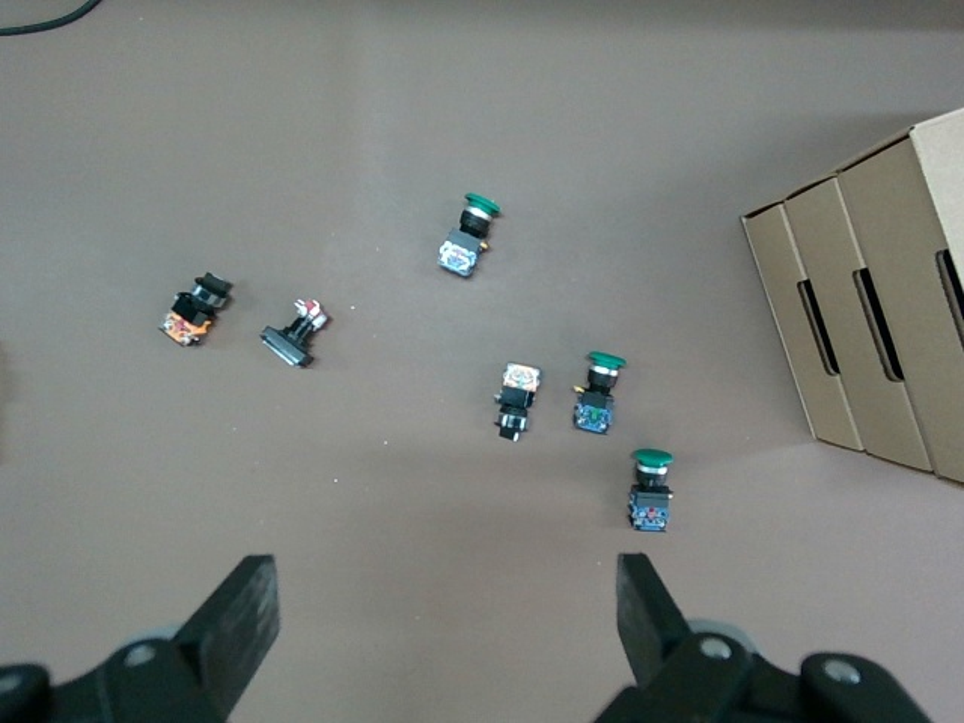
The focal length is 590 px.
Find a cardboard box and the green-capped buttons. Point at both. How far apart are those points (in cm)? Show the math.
Cardboard box: pixel (881, 317), depth ~ 42.2 cm
Green-capped buttons: pixel (603, 392), depth ~ 57.9 cm
Offset across the image ~ 18.4 cm
Depth offset = 57.9 - 42.2 = 15.7 cm
Total distance = sqrt(offset across the image**2 + depth offset**2) = sqrt(18.4**2 + 15.7**2) = 24.2 cm
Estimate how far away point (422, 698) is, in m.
0.62
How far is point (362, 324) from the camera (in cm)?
60.3
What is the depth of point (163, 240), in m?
0.61
